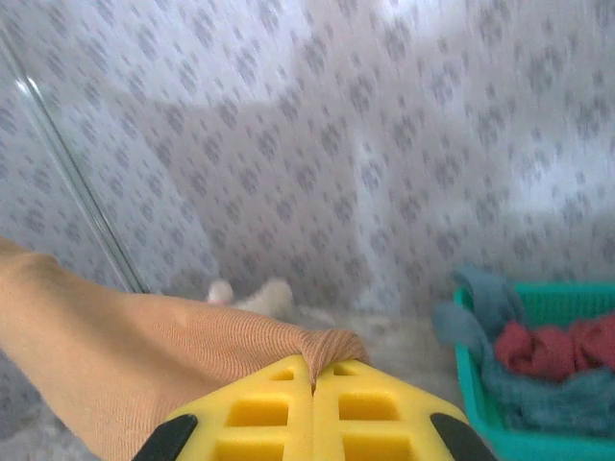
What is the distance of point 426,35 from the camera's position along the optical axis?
480mm

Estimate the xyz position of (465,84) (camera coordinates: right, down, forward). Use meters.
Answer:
(0.208, -0.194, 0.495)

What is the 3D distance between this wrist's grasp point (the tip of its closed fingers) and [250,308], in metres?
0.622

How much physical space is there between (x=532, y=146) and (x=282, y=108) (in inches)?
14.51

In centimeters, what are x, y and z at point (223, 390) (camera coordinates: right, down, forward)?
(-1.7, 3.1, 7.3)

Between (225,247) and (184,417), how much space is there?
2.533 ft

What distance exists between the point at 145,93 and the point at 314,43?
338mm

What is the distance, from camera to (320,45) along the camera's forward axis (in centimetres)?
53.2

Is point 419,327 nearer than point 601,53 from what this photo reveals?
No

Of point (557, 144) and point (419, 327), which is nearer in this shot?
point (557, 144)

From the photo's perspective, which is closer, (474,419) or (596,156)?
(474,419)

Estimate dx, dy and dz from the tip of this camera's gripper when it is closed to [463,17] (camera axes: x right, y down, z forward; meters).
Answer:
(0.189, -0.298, 0.364)

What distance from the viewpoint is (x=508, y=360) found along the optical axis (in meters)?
0.514

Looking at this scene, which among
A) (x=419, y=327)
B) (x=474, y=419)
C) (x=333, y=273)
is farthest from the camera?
(x=333, y=273)

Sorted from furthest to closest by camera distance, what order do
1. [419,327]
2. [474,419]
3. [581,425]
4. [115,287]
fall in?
[115,287] > [419,327] > [581,425] > [474,419]

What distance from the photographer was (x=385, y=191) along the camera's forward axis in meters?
0.617

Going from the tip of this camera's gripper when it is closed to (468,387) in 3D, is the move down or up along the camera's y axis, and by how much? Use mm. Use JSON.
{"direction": "down", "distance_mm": 159}

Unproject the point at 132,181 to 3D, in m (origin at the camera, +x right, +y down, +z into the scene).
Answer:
(-0.384, -0.107, 0.812)

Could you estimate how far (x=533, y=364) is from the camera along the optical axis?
49.8 centimetres

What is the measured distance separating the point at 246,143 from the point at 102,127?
329mm

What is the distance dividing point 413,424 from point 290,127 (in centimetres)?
59.2

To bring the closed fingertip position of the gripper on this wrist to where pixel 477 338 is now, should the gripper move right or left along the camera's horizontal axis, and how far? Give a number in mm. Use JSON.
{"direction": "right", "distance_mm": 232}

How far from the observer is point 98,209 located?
2.898 ft

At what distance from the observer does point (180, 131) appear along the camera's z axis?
69.5 centimetres

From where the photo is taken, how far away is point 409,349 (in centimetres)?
66.0

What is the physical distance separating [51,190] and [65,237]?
0.107 m

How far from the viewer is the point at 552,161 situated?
50.8 centimetres
